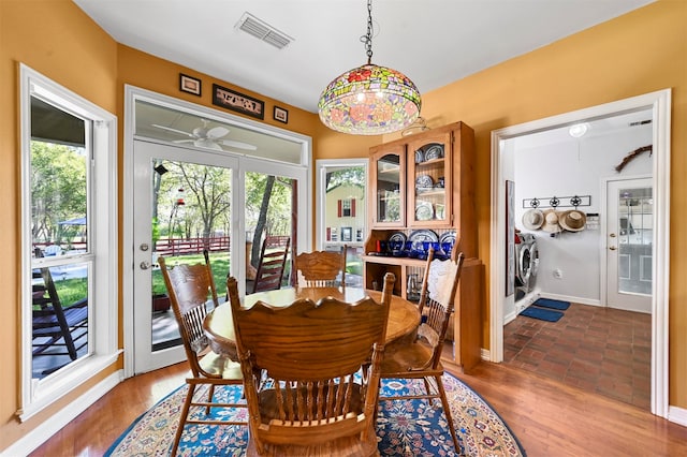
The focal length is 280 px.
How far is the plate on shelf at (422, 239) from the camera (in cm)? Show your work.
Endpoints: (407, 240), (438, 240)
Physical size ≈ 34.4 cm
Apparent size = 438 - 407 = 31 px
Depth = focal length · physical size / apparent size = 280 · 34.4 / 31 = 310.7 cm
